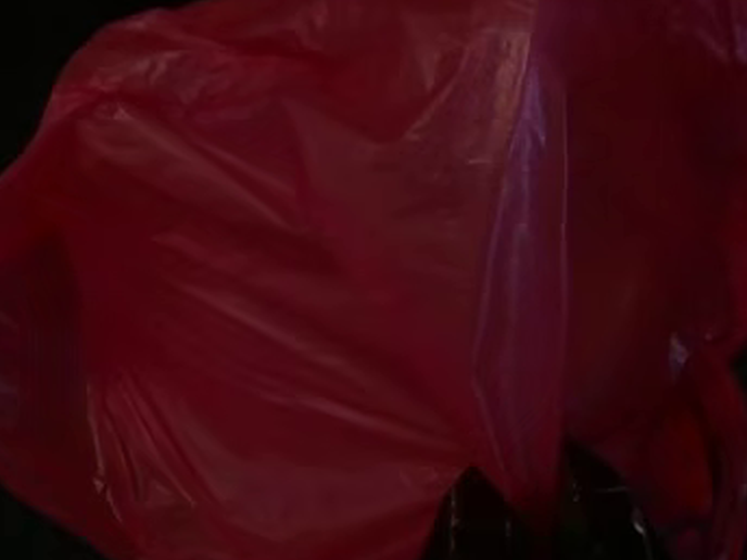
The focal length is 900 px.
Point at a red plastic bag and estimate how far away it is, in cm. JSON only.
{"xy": [446, 198], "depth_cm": 10.4}
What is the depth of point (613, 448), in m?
0.121
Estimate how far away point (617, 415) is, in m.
0.121
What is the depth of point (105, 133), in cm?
13.7
